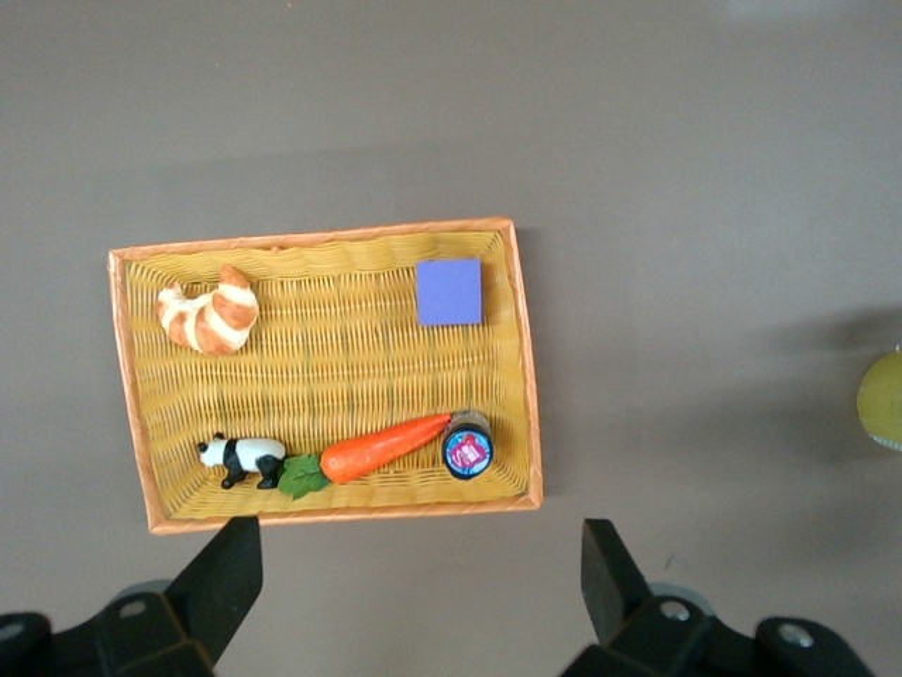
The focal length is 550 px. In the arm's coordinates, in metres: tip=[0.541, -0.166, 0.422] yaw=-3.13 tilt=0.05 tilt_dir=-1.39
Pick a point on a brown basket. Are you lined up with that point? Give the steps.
Brown basket: at (336, 363)
Spot straight below the gripper: (450, 389)
Error right in the picture ≈ -0.122 m
Error up in the picture ≈ 0.030 m
Picture right, in the arm's axes = (cos(yaw), sin(yaw)) = (cos(-3.13), sin(-3.13)) = (-1.000, -0.012)
Picture up, in the arm's axes = (-sin(yaw), cos(yaw)) = (0.012, -1.000)
Move = error right × picture right + error up × picture up = -0.122 × (-1.000, -0.012) + 0.030 × (0.012, -1.000) = (0.122, -0.029) m
Goal = tip + move = (0.541, -0.166) + (0.122, -0.029) = (0.663, -0.195) m
Length of the move = √(0.122² + (-0.029)²) = 0.125 m
Lined up (within 0.02 m)? 0.125 ≥ 0.02, so no
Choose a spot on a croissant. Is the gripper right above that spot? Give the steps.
Croissant: at (212, 323)
Spot straight below the gripper: (450, 389)
Error right in the picture ≈ -0.231 m
Error up in the picture ≈ 0.075 m
Picture right, in the arm's axes = (cos(yaw), sin(yaw)) = (cos(-3.13), sin(-3.13)) = (-1.000, -0.012)
Picture up, in the arm's axes = (-sin(yaw), cos(yaw)) = (0.012, -1.000)
Move = error right × picture right + error up × picture up = -0.231 × (-1.000, -0.012) + 0.075 × (0.012, -1.000) = (0.232, -0.072) m
Goal = tip + move = (0.541, -0.166) + (0.232, -0.072) = (0.773, -0.238) m
Length of the move = √(0.232² + (-0.072)²) = 0.243 m
Lined up (within 0.02 m)? 0.243 ≥ 0.02, so no
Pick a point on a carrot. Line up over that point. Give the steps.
Carrot: at (348, 459)
Spot straight below the gripper: (450, 389)
Error right in the picture ≈ -0.104 m
Error up in the picture ≈ -0.065 m
Picture right, in the arm's axes = (cos(yaw), sin(yaw)) = (cos(-3.13), sin(-3.13)) = (-1.000, -0.012)
Picture up, in the arm's axes = (-sin(yaw), cos(yaw)) = (0.012, -1.000)
Move = error right × picture right + error up × picture up = -0.104 × (-1.000, -0.012) + (-0.065) × (0.012, -1.000) = (0.103, 0.066) m
Goal = tip + move = (0.541, -0.166) + (0.103, 0.066) = (0.644, -0.100) m
Length of the move = √(0.103² + 0.066²) = 0.122 m
Lined up before moving (within 0.02 m)? 0.122 ≥ 0.02, so no
